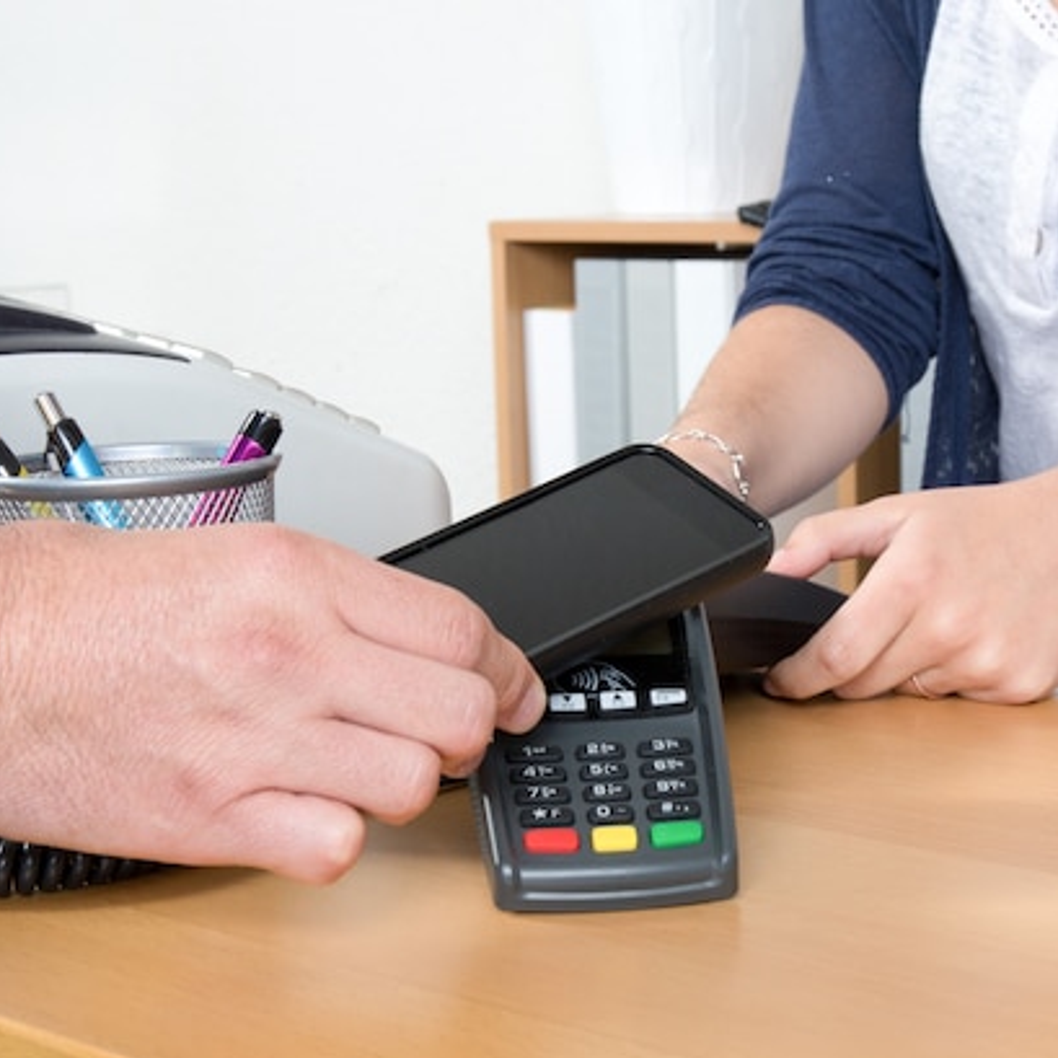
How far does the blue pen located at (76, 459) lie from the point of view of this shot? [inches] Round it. Approximately 39 in
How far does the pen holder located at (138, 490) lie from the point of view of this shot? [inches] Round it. Approximately 37 in
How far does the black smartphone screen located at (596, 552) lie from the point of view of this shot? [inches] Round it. Approximately 37 in
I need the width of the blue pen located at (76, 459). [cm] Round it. Approximately 1 cm
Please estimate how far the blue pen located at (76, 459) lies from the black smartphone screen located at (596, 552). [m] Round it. Approximately 0.17 m
